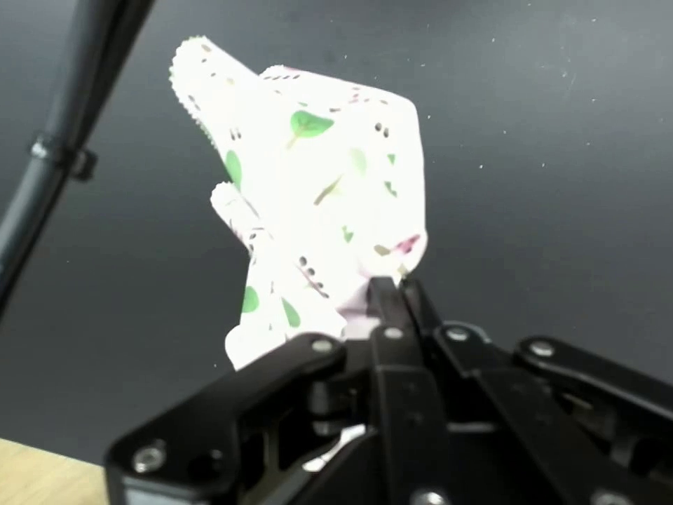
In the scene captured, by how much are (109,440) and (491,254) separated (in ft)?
1.281

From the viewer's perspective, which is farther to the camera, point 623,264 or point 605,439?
point 623,264

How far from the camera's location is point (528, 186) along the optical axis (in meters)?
0.410

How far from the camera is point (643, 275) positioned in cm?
41.0

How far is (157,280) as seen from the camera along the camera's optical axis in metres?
0.455

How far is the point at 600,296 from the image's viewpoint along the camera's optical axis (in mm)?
415

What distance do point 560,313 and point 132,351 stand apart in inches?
14.65

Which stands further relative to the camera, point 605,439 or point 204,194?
point 204,194

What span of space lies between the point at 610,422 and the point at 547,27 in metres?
0.362

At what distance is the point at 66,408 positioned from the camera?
48.3 centimetres

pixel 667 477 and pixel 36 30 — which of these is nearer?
pixel 667 477

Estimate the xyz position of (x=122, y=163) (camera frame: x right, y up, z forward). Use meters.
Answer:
(-0.190, 0.079, 0.445)

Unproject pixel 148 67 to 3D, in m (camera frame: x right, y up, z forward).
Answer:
(-0.161, 0.158, 0.432)

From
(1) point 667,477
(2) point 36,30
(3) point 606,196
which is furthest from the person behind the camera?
(2) point 36,30

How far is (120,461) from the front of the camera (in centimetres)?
8.1

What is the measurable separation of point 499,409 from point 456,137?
0.344 meters

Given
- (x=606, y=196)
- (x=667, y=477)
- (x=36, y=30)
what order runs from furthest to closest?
(x=36, y=30) → (x=606, y=196) → (x=667, y=477)

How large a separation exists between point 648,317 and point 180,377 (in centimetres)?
39.3

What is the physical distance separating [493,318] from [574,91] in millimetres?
183

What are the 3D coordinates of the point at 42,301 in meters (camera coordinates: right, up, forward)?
(-0.279, -0.047, 0.472)

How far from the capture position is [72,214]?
45.7 cm

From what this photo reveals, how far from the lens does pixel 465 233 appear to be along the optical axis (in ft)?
1.379

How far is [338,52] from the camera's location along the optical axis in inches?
16.26
